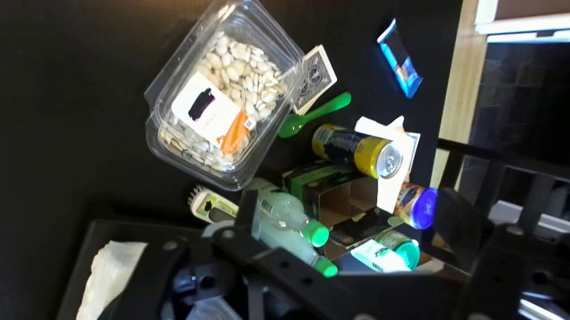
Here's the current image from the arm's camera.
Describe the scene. A dark tabletop holds a clear plastic container of pale seeds, a green plastic spoon, playing cards and a blue-wrapped snack. Nearby are a yellow and dark can, green-capped bottles, a brush and an open dark box. Black gripper parts show along the bottom edge.
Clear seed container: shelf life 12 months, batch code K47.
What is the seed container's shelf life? 12 months
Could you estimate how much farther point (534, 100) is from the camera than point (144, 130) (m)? Roughly 2.755 m
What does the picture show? It shows a cluttered dark table with a clear container of seeds, a can, bottles and other small items, seen from above a black gripper.
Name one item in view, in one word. Spoon
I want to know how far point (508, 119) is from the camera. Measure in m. Roughly 2.968 m
